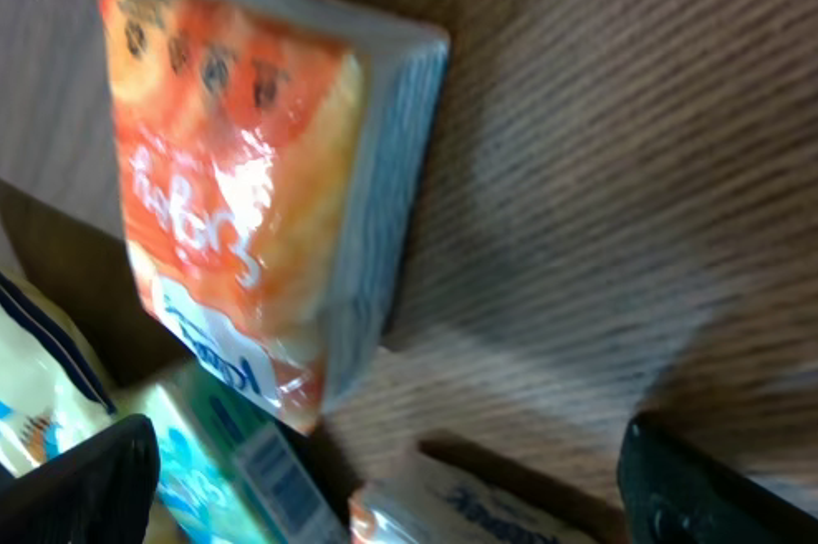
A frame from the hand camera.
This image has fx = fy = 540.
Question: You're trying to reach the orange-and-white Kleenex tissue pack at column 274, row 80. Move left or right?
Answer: left

